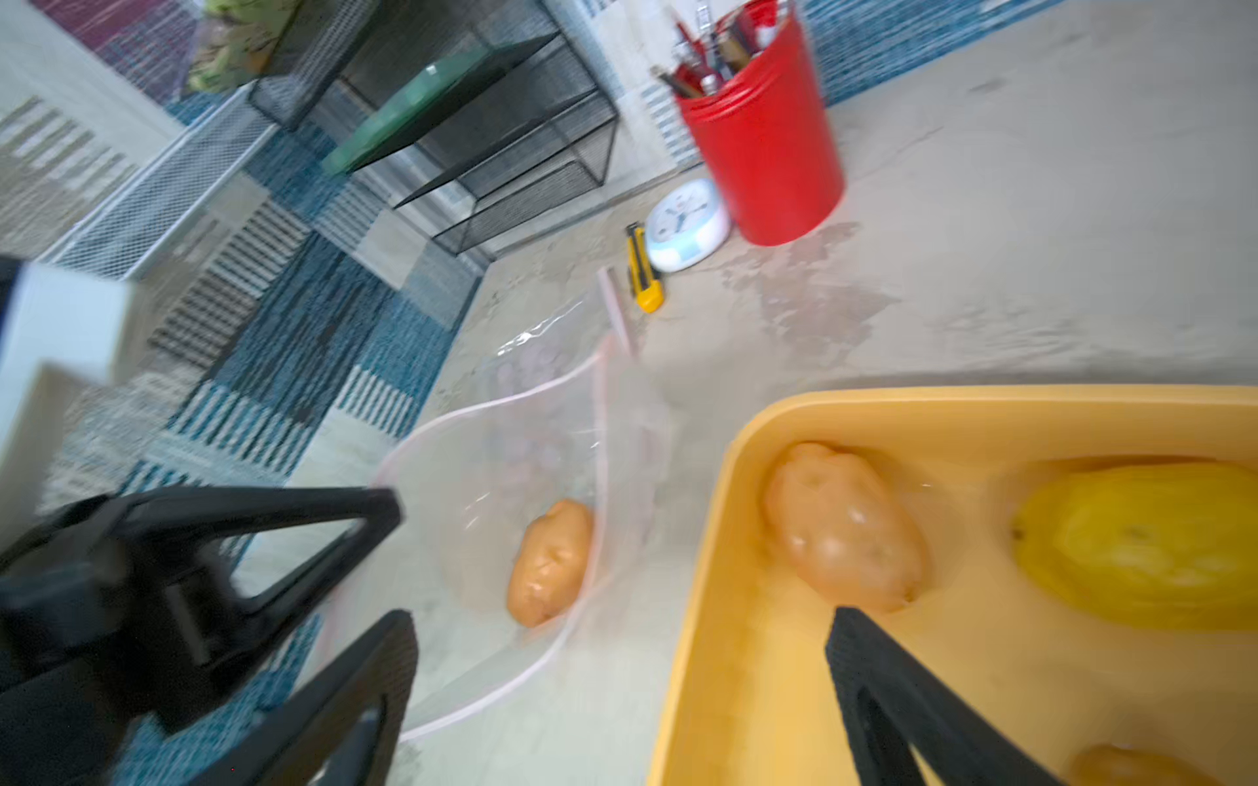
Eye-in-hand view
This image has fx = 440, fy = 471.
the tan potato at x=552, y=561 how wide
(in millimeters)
Around 53 millimeters, I'd say.
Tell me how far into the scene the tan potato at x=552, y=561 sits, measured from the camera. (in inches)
Approximately 12.9 inches.
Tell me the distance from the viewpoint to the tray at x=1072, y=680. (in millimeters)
It's roughly 196 millimeters from the lens.
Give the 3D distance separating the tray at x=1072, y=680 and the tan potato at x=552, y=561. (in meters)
0.284 meters
